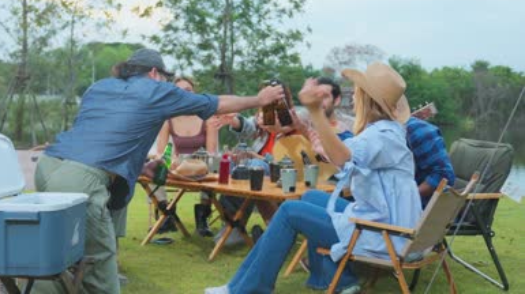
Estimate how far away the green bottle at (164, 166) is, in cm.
467.2
